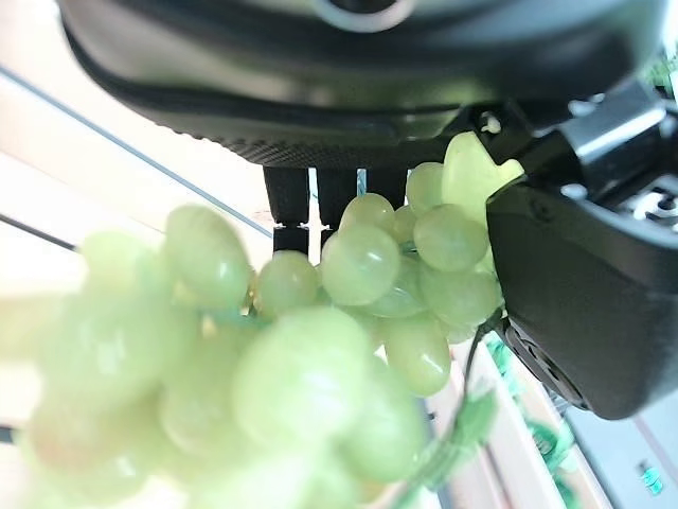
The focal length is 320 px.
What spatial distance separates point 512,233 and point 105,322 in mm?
87

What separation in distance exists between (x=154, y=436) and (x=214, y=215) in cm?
4.7

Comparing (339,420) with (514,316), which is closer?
(339,420)

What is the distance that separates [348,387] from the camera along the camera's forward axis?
65 mm

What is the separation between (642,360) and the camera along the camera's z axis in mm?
66

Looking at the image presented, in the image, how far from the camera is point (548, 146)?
0.061 meters

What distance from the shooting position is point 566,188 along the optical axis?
0.203 feet

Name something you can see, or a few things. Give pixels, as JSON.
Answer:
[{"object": "grapes", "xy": [371, 276]}]

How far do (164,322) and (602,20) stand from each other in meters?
0.085

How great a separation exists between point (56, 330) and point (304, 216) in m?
0.090

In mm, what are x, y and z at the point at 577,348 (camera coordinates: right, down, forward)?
(56, 21, 80)

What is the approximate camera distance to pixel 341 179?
0.115m

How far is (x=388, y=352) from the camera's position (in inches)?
3.55

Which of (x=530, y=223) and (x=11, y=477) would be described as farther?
(x=11, y=477)

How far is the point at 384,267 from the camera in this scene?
0.252 ft

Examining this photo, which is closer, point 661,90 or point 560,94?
point 560,94

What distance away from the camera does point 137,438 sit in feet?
0.208

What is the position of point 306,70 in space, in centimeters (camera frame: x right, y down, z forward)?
(-0.7, -2.9, 4.8)
